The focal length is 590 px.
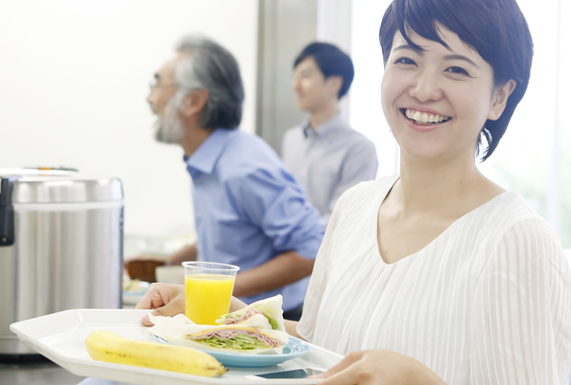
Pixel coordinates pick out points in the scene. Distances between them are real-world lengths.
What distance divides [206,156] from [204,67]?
1.12 ft

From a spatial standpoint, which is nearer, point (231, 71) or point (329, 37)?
point (231, 71)

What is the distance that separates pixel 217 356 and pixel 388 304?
1.15 feet

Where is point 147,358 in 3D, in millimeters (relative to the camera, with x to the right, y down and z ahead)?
(-180, 216, 763)

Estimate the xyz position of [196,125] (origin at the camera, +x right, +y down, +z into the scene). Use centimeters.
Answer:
(-32, -24, 211)

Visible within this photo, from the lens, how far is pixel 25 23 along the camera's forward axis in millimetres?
2042

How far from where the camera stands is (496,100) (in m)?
1.06

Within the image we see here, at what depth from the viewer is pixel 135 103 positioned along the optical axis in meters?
2.79

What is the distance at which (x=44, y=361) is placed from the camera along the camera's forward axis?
3.86ft

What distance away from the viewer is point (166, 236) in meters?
2.74

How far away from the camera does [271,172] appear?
1.90 metres

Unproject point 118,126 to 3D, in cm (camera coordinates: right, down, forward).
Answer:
(-77, -30, 271)

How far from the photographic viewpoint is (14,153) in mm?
1945

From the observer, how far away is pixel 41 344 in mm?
821

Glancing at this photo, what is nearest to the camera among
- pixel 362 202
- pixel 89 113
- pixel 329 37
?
pixel 362 202

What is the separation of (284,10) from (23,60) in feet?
6.98

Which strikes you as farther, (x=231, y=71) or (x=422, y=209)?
(x=231, y=71)

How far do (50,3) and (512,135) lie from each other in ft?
13.6

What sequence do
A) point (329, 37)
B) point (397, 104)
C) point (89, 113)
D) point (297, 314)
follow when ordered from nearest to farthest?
point (397, 104) < point (297, 314) < point (89, 113) < point (329, 37)

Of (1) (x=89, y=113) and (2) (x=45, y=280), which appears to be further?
(1) (x=89, y=113)

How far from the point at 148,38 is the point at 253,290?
5.09 ft

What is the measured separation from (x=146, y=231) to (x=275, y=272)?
1196 mm

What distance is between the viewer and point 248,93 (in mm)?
3635
